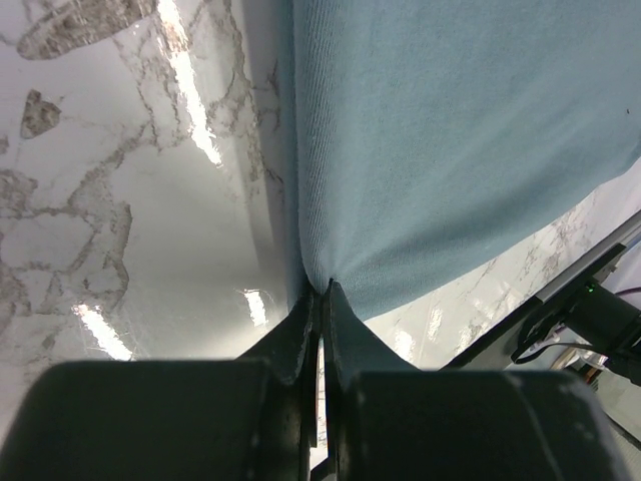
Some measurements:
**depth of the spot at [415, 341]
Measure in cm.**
25.8 centimeters

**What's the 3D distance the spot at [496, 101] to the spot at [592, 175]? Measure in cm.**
16.2 centimeters

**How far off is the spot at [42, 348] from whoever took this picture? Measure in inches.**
3.9 inches

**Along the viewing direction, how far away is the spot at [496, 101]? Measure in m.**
0.149 meters

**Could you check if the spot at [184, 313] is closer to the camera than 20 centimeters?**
Yes

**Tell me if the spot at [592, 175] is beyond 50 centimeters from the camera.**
No

